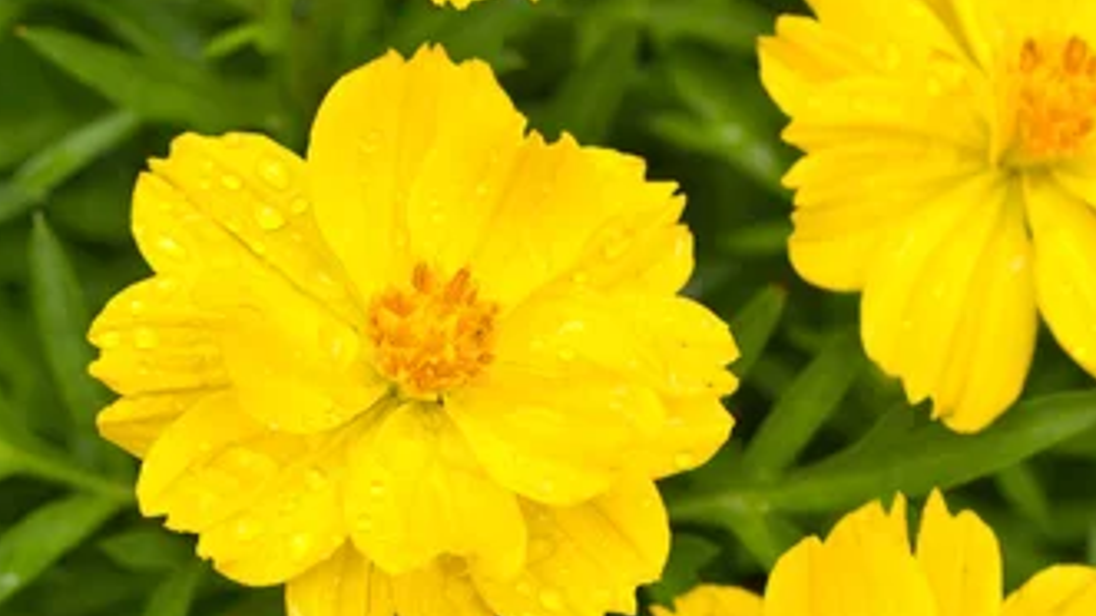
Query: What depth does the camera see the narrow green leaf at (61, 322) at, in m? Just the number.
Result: 0.350
